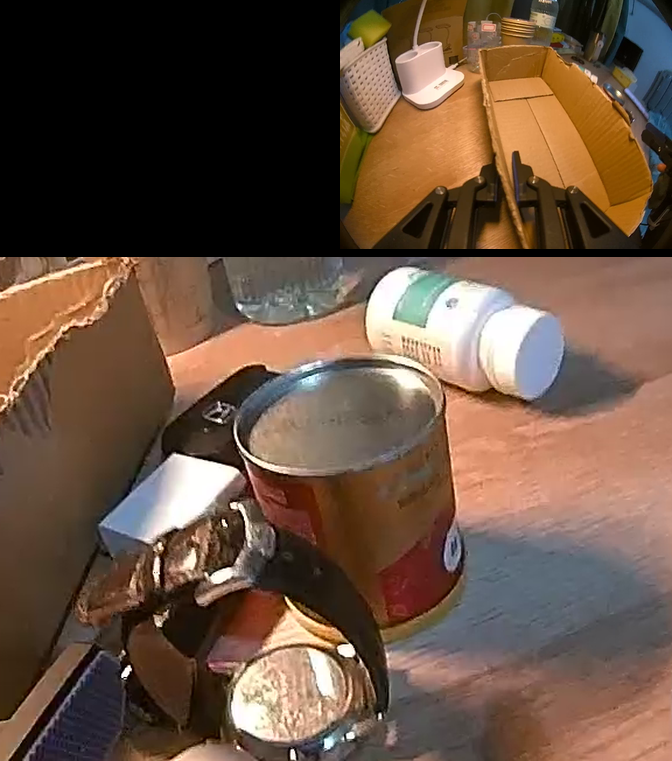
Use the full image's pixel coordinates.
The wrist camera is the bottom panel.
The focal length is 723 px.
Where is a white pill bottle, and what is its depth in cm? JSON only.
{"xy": [463, 330], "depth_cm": 26.6}
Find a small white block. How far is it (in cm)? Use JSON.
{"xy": [165, 502], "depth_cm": 22.5}
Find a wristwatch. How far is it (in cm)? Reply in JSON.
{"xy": [282, 671], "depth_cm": 18.6}
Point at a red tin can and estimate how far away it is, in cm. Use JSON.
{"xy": [359, 496], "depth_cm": 16.5}
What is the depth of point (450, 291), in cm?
27.5
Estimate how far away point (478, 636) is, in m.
0.19
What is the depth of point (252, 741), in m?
0.16
